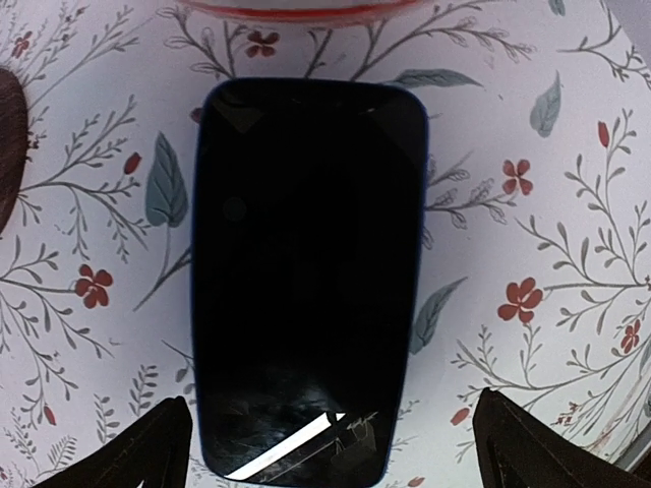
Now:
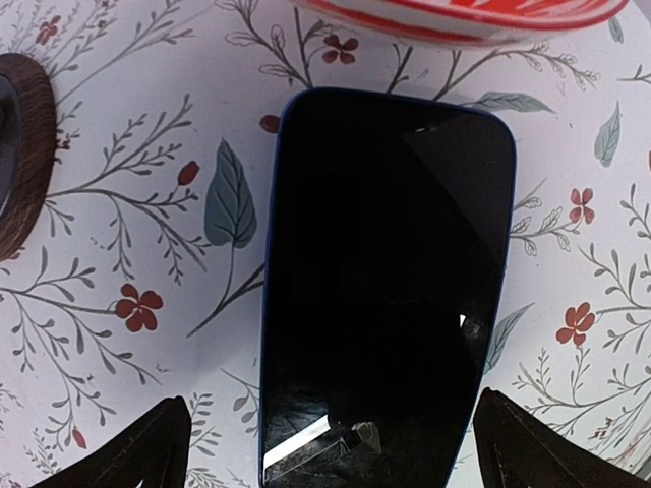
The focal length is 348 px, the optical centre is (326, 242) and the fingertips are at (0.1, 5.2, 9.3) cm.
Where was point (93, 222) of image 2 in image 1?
[56, 211]
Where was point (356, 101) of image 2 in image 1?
[268, 87]
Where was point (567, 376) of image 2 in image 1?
[515, 356]
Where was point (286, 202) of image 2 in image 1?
[206, 182]
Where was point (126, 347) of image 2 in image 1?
[84, 323]
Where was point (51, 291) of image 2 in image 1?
[23, 275]
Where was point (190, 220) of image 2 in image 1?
[134, 204]
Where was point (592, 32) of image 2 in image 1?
[527, 6]
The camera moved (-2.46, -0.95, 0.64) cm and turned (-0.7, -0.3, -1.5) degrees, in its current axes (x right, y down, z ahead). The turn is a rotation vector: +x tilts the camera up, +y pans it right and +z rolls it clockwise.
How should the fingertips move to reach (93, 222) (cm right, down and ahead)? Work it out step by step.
Same point in image 1: (56, 211)
Lens distortion: too large to triangulate
Depth by eye ≈ 10.3 cm
Right of the camera ≈ -8.2 cm
Down from the camera ≈ -0.7 cm
From the fingertips = (right, down, depth) − fingertips = (-8.2, -0.7, 10.3) − (0.1, 5.2, 9.3) = (-8.3, -5.9, 1.0) cm
Between the fingers? no
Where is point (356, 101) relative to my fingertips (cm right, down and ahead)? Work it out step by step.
Same point in image 1: (268, 87)
Lens distortion: too large to triangulate
Depth by eye ≈ 9.3 cm
Right of the camera ≈ 0.8 cm
Down from the camera ≈ -4.0 cm
From the fingertips = (right, down, depth) − fingertips = (0.8, -4.0, 9.3) − (0.1, 5.2, 9.3) = (0.7, -9.2, 0.0) cm
Between the fingers? no
